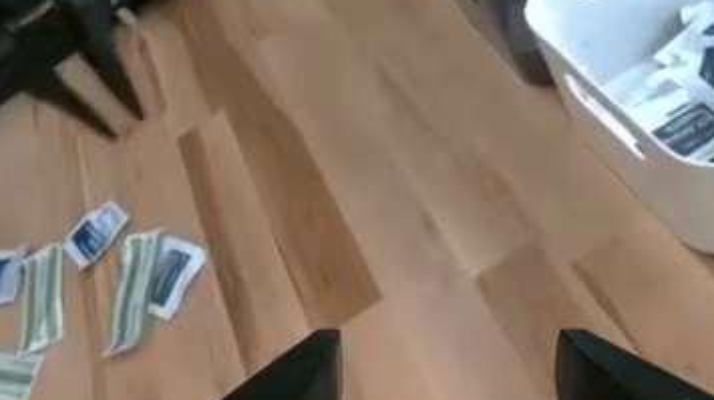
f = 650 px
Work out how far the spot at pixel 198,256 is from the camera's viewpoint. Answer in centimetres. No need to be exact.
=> 43 cm
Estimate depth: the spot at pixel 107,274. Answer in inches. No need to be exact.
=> 18 in
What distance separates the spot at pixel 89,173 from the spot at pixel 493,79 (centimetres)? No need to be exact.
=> 33 cm
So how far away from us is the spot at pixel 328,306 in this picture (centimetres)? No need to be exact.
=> 36 cm
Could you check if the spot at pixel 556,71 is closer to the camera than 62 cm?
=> yep
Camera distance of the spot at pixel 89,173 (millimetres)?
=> 536 mm
